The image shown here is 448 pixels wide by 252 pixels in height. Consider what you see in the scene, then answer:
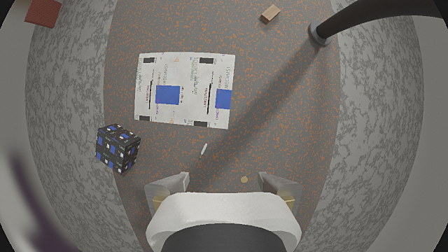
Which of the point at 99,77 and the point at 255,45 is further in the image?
the point at 99,77

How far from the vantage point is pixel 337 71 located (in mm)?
389

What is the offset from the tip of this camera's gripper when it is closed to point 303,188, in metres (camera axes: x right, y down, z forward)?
(0.292, 0.177, 0.325)

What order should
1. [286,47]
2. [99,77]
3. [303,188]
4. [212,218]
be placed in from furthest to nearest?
[99,77] → [303,188] → [286,47] → [212,218]

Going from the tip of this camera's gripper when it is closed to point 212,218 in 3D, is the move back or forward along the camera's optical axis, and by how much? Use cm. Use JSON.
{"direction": "back", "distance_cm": 8.5}

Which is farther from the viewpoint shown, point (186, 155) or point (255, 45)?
point (186, 155)

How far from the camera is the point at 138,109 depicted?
16.53 inches

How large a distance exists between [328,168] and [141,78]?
0.71 meters

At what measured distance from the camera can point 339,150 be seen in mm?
1284

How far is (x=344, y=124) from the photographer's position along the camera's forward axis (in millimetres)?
1233

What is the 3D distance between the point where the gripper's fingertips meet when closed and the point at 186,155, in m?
0.33

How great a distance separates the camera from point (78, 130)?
1276 millimetres

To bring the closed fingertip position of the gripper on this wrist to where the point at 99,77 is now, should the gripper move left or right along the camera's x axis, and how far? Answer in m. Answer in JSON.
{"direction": "left", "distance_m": 1.309}

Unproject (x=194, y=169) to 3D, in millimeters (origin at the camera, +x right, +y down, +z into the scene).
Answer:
(-92, 134, 453)

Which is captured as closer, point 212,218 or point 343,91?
point 212,218

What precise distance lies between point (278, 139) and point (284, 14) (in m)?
0.39

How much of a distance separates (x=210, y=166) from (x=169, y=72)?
0.31 m

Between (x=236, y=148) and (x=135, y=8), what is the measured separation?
1.952 feet

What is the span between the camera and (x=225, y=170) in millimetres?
452

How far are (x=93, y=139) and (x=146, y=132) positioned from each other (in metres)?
1.53

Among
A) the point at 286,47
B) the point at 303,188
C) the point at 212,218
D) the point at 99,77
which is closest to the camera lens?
the point at 212,218

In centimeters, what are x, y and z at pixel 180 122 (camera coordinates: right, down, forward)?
(-12.4, -0.9, 42.6)

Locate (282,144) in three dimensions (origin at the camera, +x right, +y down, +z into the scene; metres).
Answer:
(0.177, 0.056, 0.436)

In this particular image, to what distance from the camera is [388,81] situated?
111.2 cm

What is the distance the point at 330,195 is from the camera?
1393 mm

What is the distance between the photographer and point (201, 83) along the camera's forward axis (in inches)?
15.96

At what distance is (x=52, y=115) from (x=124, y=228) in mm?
2080
